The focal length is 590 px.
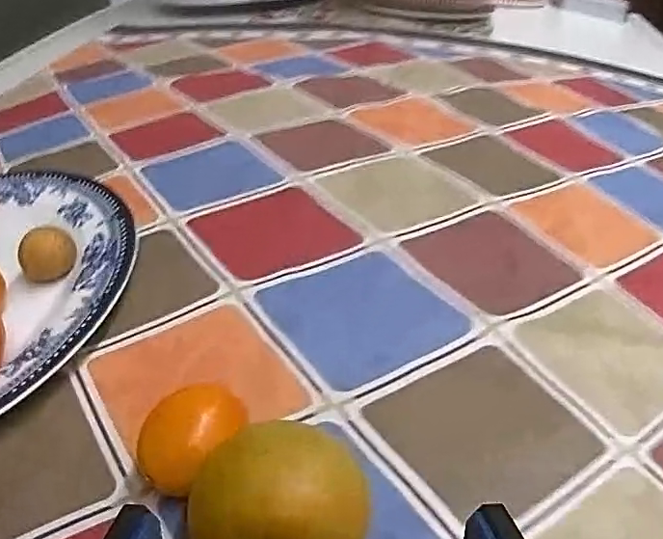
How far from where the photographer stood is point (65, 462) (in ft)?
0.599

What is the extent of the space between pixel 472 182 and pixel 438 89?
164 millimetres

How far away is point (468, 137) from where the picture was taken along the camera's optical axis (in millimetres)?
392

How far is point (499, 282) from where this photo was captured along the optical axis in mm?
265

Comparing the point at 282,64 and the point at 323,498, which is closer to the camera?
the point at 323,498

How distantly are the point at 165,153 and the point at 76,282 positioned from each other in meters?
0.147

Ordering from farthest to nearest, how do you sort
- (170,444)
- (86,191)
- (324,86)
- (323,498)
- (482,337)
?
(324,86) → (86,191) → (482,337) → (170,444) → (323,498)

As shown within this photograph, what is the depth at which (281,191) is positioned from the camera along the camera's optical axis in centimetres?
32.6

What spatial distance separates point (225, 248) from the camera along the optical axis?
0.927 ft

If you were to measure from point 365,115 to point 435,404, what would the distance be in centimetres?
26.6

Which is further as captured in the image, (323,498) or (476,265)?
(476,265)

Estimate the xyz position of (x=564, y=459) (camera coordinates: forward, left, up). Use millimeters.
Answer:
(187, -81, -63)

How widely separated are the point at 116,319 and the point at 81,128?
0.240 metres

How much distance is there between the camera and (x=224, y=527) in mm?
129

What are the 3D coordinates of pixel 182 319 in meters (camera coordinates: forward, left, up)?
(0.241, 0.062, -0.020)

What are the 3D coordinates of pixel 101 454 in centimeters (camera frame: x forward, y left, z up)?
(18.6, 7.9, -6.2)

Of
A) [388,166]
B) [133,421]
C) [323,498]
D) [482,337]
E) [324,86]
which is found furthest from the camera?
[324,86]

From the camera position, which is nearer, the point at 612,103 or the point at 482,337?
the point at 482,337

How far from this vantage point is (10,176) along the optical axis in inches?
12.91

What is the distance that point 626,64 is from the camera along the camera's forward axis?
0.618 meters

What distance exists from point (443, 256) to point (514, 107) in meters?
0.229

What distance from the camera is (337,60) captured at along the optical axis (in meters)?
0.528

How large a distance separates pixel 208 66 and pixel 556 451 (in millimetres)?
462
